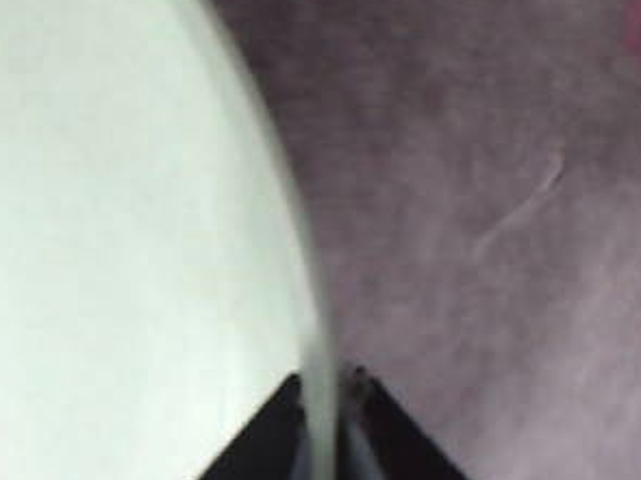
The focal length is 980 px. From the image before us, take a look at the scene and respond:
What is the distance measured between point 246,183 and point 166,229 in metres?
0.02

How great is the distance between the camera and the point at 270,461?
0.10 meters

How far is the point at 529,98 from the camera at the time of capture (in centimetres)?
16.5

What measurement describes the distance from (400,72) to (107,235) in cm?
5.8

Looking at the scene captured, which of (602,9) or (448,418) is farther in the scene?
(448,418)

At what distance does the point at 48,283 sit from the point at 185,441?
37mm

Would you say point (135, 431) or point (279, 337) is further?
point (135, 431)

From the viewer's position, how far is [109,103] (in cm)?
15.3

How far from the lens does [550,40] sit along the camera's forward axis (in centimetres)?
16.2

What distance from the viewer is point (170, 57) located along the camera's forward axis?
143 millimetres

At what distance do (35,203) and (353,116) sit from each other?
5.7 centimetres

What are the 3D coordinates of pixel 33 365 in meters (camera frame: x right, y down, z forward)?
(-0.052, 0.023, 0.179)

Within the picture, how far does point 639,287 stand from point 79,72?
0.326ft

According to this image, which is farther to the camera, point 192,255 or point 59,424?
point 59,424

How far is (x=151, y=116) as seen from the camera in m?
0.15

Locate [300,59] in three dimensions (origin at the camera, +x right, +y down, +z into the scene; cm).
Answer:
(-0.4, -3.3, 17.6)

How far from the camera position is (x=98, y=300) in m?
0.17

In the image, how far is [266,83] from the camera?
0.588 feet

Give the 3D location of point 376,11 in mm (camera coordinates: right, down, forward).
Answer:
(10, -40, 170)

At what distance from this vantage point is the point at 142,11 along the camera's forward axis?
0.14 meters

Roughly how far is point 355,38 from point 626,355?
0.240 feet
